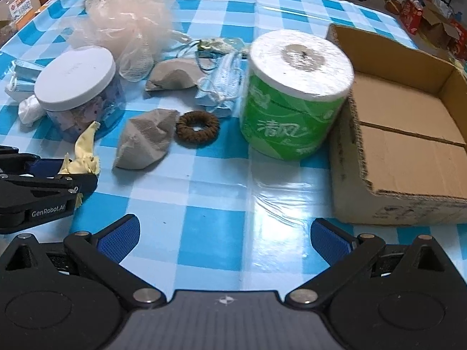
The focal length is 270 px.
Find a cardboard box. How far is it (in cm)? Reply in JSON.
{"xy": [414, 154], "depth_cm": 27.7}
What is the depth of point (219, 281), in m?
0.21
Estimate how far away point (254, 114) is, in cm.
24.7
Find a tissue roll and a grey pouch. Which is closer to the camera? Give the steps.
Tissue roll: pixel (299, 76), depth ≈ 20.6 cm
Grey pouch: pixel (145, 140), depth ≈ 24.0 cm
Depths: 20.6 < 24.0
Closer to the camera: tissue roll
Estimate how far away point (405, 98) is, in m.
0.34
